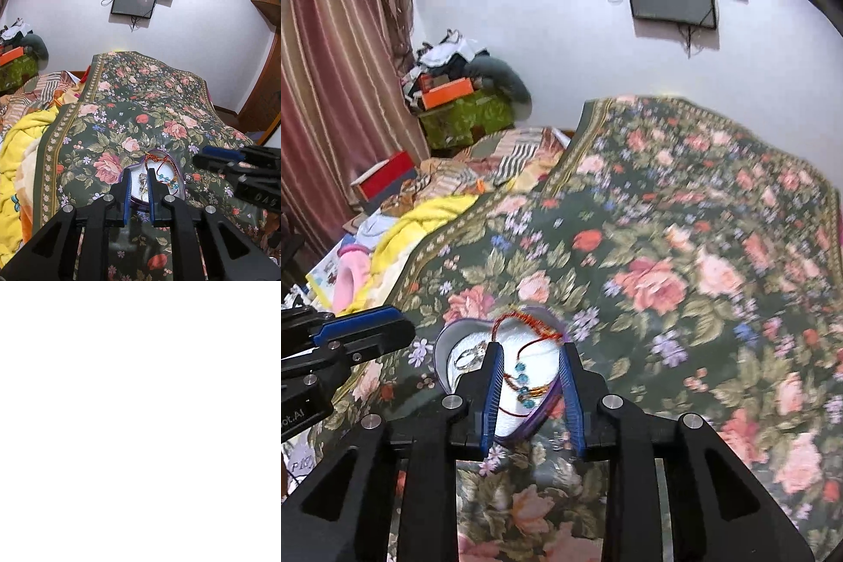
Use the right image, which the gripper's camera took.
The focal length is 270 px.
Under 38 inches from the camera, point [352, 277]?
yes

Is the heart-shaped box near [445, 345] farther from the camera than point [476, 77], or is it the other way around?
point [476, 77]

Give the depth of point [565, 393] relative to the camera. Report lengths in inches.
3.7 inches

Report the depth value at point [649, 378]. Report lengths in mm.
185 millimeters

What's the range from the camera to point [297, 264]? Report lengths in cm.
93.5 centimeters

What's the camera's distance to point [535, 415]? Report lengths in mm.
155 millimeters

